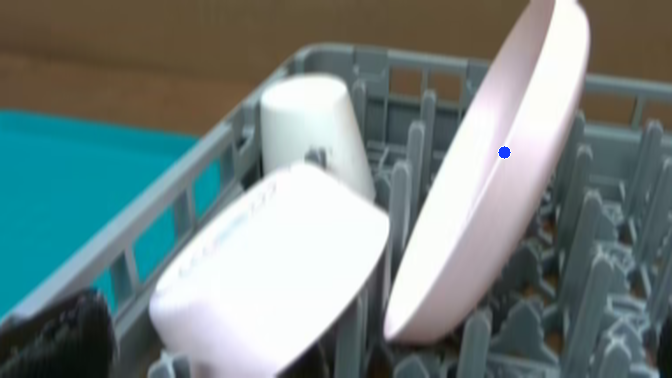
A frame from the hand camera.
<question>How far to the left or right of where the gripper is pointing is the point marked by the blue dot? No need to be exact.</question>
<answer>0.04 m right</answer>
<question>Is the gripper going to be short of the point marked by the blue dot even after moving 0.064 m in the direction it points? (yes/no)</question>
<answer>Yes</answer>
